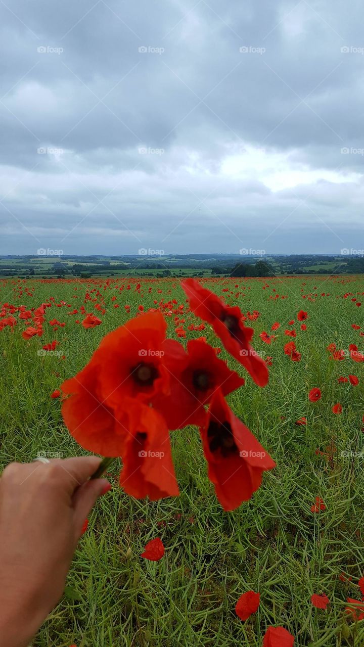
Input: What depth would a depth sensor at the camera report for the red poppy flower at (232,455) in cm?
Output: 26.0 centimetres
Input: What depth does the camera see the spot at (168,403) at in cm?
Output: 24.0 centimetres
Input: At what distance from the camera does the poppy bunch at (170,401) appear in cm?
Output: 24.0 centimetres
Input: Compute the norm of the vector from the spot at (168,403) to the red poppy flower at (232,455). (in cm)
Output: 6.0 centimetres
